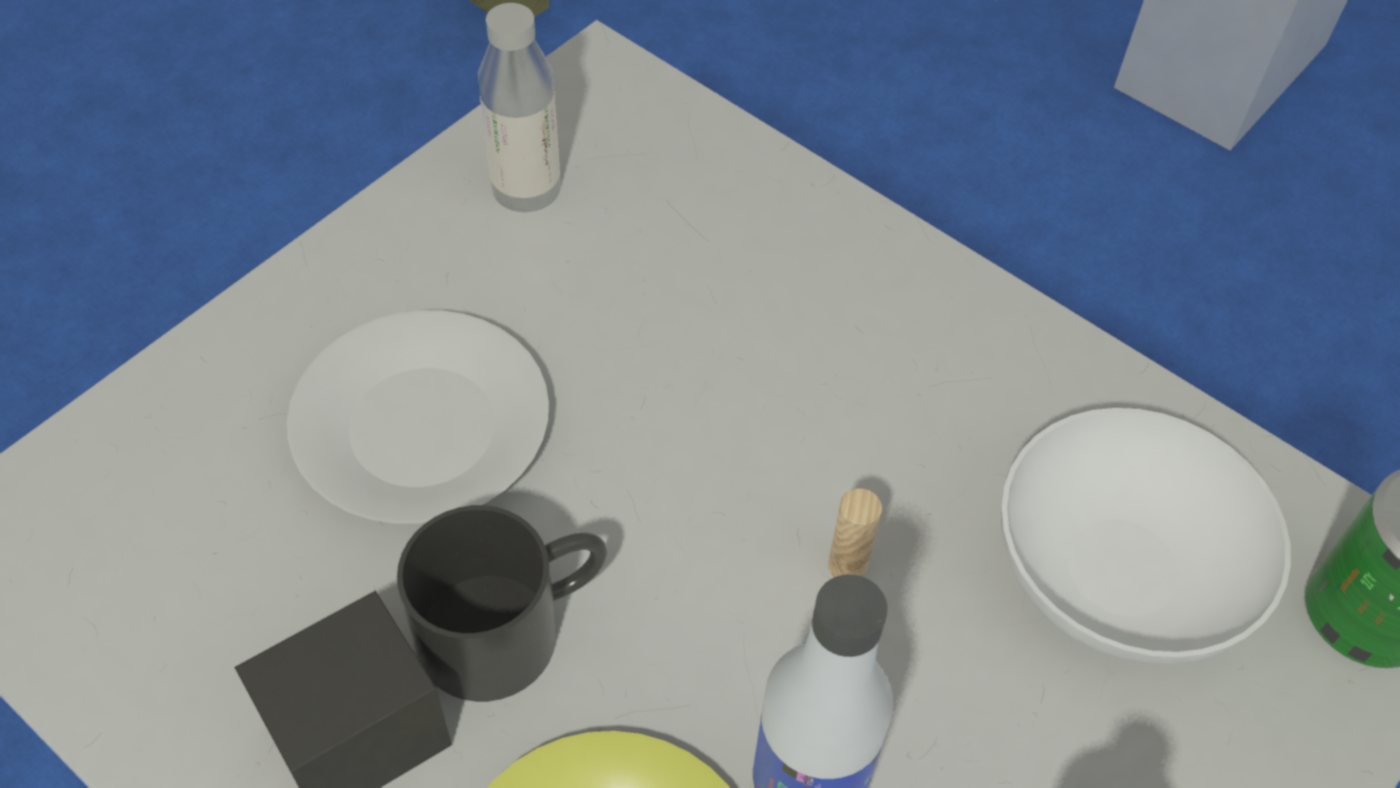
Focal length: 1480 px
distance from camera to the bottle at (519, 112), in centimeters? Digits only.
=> 96.3
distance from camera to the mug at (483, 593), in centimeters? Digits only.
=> 86.3
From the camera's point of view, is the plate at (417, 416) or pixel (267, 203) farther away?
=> pixel (267, 203)
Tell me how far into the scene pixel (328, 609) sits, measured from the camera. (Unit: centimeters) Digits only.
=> 85.9
